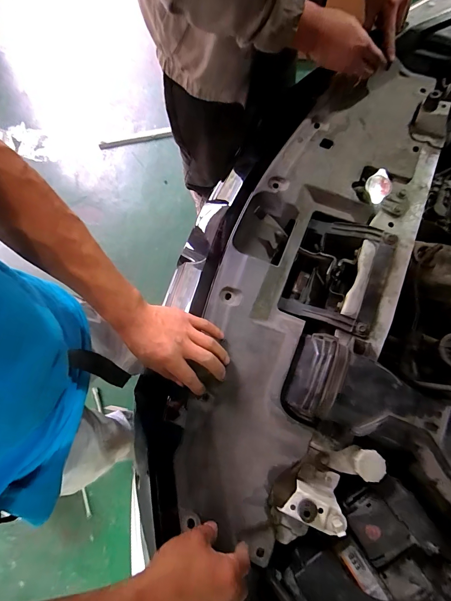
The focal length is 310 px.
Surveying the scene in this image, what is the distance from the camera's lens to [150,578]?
28.2 cm

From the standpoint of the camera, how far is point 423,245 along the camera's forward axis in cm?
60.4

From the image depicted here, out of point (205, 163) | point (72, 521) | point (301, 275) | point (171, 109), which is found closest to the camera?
point (301, 275)

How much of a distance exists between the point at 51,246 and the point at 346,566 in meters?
0.530

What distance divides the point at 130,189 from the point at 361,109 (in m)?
1.197

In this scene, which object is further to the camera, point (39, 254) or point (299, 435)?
point (299, 435)

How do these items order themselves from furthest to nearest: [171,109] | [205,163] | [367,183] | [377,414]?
1. [205,163]
2. [171,109]
3. [367,183]
4. [377,414]

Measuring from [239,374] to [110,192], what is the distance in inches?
53.98

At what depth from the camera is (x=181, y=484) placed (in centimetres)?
40.6

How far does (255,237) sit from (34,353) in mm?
370

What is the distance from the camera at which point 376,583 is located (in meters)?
0.369

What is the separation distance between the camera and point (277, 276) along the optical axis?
1.663 feet

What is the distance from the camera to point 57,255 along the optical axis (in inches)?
14.27

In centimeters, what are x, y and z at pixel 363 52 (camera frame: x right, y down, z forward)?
(21.8, -38.9, 49.9)

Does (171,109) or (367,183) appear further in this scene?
(171,109)

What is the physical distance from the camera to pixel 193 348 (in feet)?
1.359

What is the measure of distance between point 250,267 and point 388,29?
1.549ft

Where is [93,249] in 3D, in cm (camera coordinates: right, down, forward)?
(-16.0, -6.1, 38.9)

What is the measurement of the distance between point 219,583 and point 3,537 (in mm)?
1264

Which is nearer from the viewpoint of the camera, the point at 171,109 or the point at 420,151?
the point at 420,151

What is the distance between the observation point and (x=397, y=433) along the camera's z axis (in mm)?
394

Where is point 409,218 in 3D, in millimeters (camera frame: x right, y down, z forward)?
(308, -136, 513)

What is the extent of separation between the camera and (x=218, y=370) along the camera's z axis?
43.1 cm
